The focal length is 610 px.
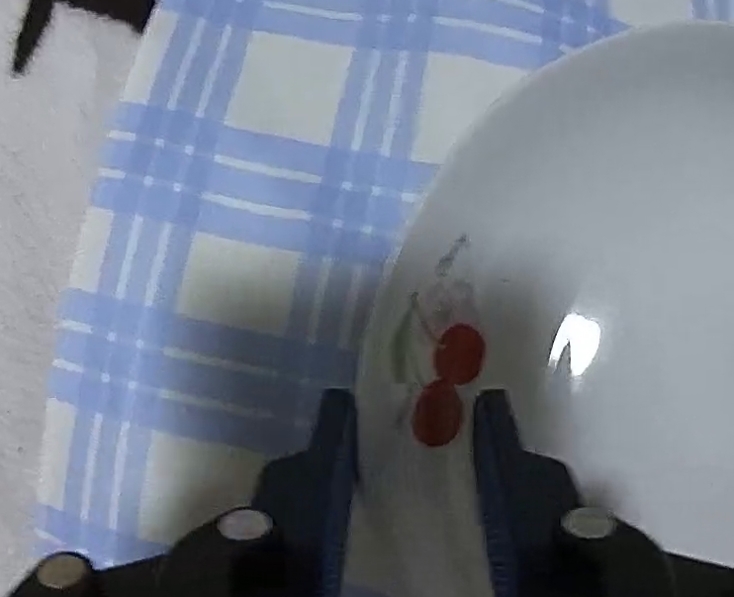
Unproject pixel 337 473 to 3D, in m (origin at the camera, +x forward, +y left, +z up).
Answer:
(0.093, 0.005, -0.027)

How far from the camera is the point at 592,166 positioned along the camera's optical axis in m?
0.129

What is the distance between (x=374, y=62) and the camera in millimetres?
144

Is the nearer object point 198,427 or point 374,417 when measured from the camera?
point 374,417

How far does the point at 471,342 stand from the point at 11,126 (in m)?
0.141

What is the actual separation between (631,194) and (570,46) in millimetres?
43

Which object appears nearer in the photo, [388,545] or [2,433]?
[388,545]

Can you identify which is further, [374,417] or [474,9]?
[474,9]

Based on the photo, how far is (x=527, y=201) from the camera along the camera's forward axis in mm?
128

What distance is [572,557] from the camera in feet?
0.225

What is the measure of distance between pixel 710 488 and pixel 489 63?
12.1 centimetres

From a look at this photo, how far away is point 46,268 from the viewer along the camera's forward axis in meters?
0.144

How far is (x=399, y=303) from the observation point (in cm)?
11.8

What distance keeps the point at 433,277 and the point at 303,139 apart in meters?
0.050

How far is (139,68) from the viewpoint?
144 mm

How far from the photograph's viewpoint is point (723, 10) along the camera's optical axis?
14.3 centimetres

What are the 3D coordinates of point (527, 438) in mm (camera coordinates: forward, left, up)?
(133, -36, -32)

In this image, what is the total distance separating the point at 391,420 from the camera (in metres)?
0.119

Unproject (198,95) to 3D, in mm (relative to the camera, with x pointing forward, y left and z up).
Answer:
(145, 43, 51)

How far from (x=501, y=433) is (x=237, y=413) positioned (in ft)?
0.217

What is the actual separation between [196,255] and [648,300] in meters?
0.108
